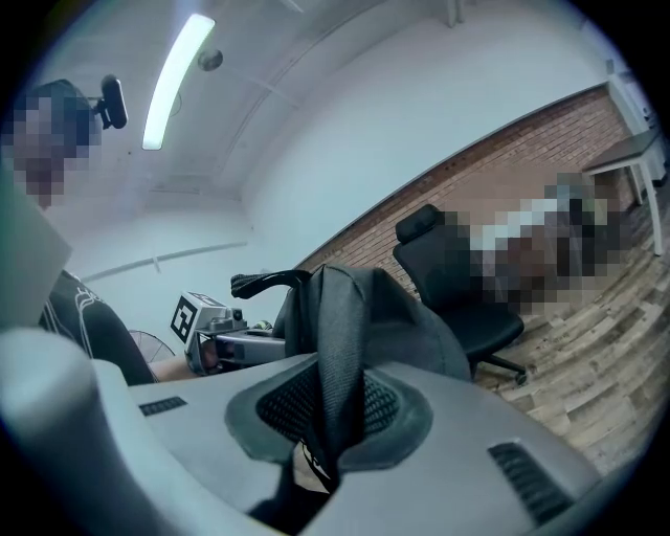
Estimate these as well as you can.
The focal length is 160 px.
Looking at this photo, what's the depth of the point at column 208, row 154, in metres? 1.400 metres
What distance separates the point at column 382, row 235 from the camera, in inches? 60.7 inches
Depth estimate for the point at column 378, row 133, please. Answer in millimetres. 1176 millimetres
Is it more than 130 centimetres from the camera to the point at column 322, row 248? yes
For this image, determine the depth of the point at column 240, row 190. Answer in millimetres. 2199 millimetres
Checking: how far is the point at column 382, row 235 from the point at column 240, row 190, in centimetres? 234.2 centimetres
